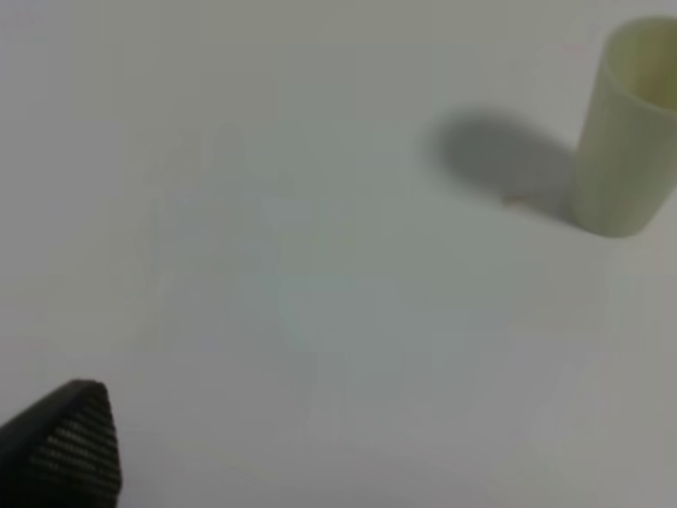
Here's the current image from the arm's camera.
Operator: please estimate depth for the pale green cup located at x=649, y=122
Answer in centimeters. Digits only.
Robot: 32.8
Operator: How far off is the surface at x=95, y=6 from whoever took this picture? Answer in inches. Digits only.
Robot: 21.5
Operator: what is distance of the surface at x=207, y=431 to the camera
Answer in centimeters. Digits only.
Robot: 33.5
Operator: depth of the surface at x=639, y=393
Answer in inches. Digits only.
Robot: 13.6
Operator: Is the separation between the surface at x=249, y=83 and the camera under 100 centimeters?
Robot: yes
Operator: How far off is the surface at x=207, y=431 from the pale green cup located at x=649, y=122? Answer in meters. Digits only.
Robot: 0.243
